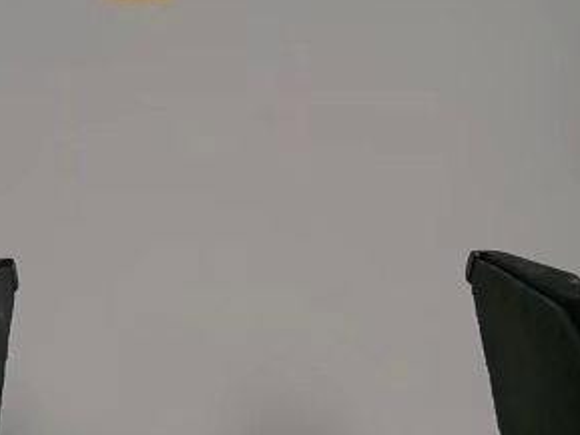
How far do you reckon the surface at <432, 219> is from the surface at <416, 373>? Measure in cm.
6.3 cm
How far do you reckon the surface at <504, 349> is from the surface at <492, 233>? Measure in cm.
16.3 cm
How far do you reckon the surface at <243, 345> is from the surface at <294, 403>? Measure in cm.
2.3 cm
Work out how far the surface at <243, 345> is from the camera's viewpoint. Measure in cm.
23.1 cm
